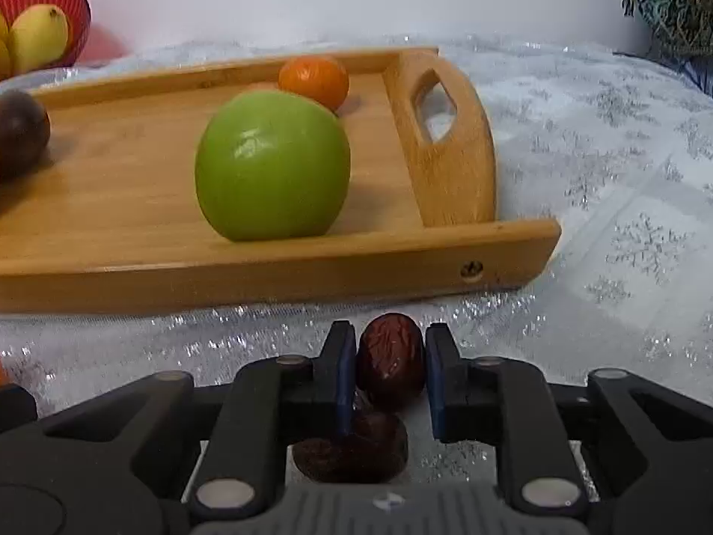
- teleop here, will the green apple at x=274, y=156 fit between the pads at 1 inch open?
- no
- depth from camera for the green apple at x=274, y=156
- 7.2 inches
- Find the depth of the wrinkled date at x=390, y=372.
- 5.0 inches
